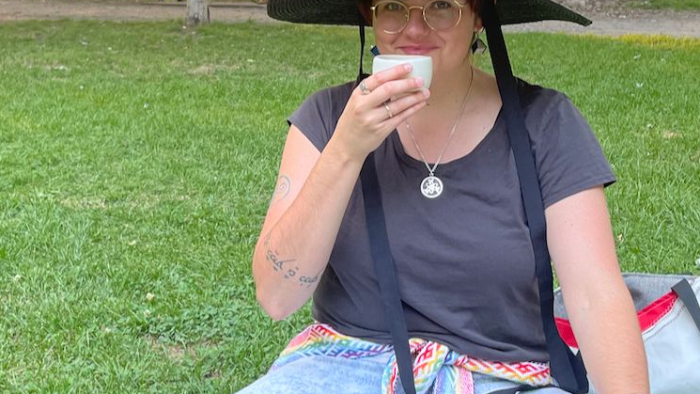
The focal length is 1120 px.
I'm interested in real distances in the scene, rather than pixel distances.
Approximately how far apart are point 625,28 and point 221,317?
11.2 m

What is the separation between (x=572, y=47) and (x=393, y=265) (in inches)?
370

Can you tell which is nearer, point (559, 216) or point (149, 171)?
point (559, 216)

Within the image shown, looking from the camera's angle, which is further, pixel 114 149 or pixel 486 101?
pixel 114 149

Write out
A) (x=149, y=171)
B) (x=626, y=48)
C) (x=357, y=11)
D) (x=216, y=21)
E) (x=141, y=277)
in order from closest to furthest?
(x=357, y=11), (x=141, y=277), (x=149, y=171), (x=626, y=48), (x=216, y=21)

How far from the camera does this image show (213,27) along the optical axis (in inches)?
539

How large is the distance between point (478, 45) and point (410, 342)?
27.8 inches

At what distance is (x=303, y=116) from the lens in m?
2.60

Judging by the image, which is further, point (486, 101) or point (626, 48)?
point (626, 48)

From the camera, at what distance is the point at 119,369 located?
340 cm

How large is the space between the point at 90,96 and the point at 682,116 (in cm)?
416

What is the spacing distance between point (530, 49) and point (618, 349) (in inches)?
364

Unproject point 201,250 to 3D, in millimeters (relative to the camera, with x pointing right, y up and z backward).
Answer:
(-613, -221, -4611)

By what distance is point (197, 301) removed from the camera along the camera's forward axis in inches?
158

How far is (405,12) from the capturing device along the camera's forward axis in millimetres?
2409

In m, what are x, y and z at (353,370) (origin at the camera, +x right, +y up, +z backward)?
(0.01, -0.38, -2.48)

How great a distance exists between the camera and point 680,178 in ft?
19.0

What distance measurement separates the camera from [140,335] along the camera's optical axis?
3.77m

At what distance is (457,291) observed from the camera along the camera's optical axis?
2437 mm

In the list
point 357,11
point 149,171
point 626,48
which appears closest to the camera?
point 357,11

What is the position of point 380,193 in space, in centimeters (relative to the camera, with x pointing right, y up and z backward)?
(7, 1, -248)

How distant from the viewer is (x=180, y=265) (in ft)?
14.5

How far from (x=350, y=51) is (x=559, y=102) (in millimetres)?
9045
